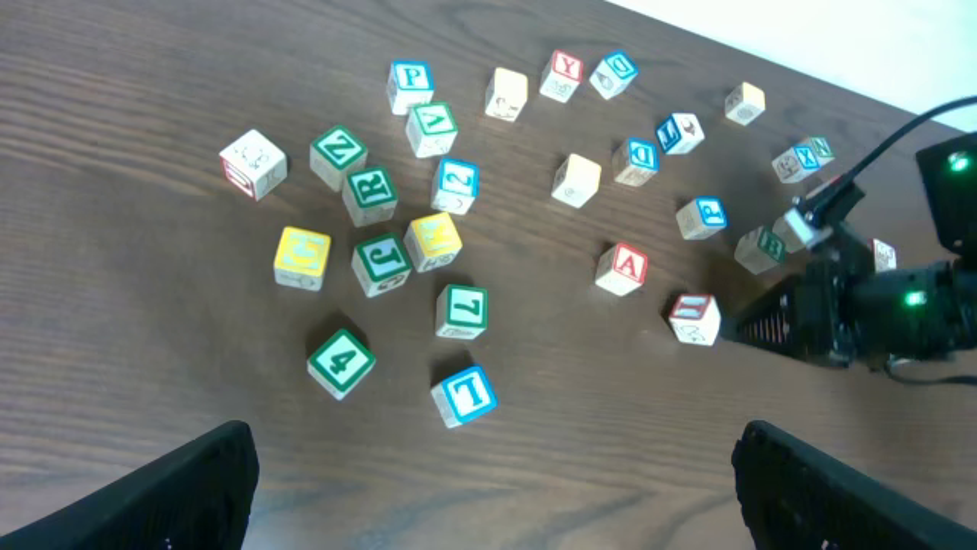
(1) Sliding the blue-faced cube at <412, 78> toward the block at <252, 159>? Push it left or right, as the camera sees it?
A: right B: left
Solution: B: left
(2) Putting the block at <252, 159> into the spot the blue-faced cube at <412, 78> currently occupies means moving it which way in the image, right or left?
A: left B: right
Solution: B: right
